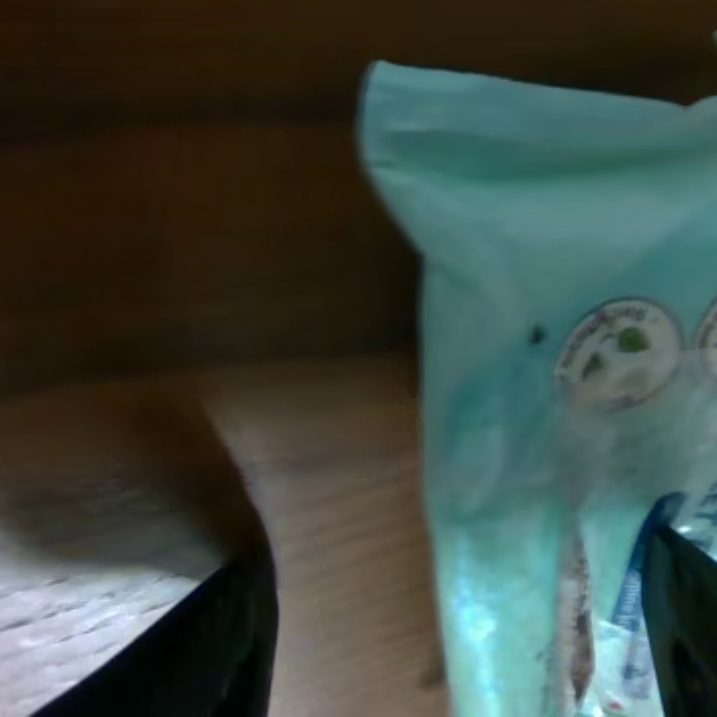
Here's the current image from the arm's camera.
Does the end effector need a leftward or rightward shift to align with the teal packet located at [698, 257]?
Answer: right
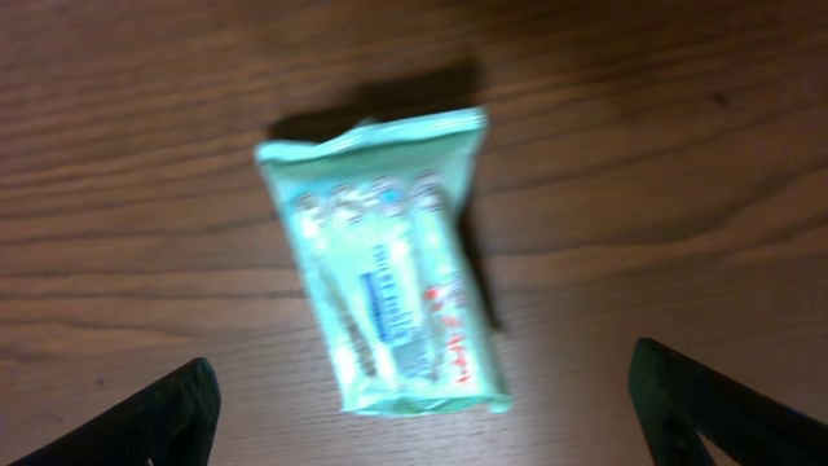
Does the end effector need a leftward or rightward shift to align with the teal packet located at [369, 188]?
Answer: left
